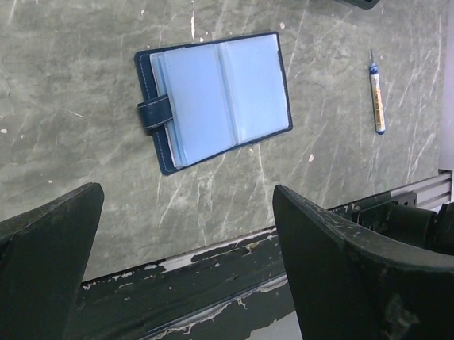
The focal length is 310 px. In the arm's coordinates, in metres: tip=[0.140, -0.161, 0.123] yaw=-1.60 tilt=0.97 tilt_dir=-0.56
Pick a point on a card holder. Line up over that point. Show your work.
Card holder: at (221, 93)
Going straight down, the gripper lands at: (113, 169)
Offset right in the picture: about 0.095 m
Offset up in the picture: about 0.064 m
Picture right, in the arm's axes = (cos(yaw), sin(yaw)) = (cos(-1.60), sin(-1.60)) = (-0.029, -1.000)
Picture up, in the arm's axes = (-sin(yaw), cos(yaw)) = (1.000, -0.029)
Move = offset right * picture right + offset up * picture up = 0.095 * (-0.029, -1.000) + 0.064 * (1.000, -0.029) = (0.061, -0.097) m
New position = tip + move = (0.140, -0.161) + (0.061, -0.097) = (0.201, -0.258) m
Distance to move = sqrt(0.061^2 + (-0.097)^2) = 0.115 m
Lined up already (within 0.02 m)? 0.115 >= 0.02, so no
